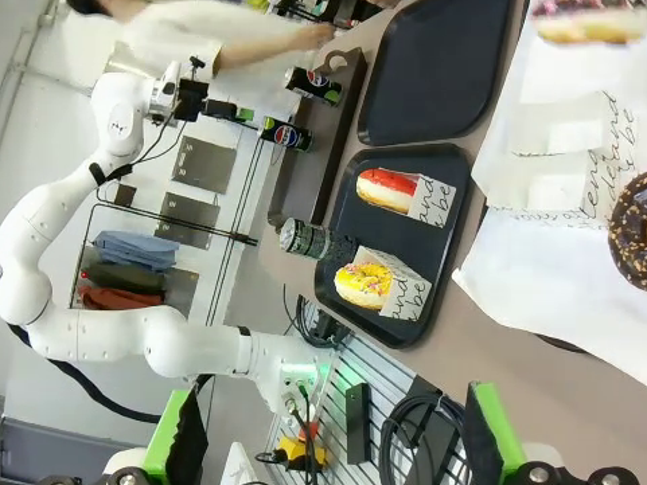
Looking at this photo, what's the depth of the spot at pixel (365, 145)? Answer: roughly 82.5 cm
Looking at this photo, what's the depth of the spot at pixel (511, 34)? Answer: roughly 53.2 cm
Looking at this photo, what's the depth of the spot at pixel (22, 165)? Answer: roughly 388.9 cm
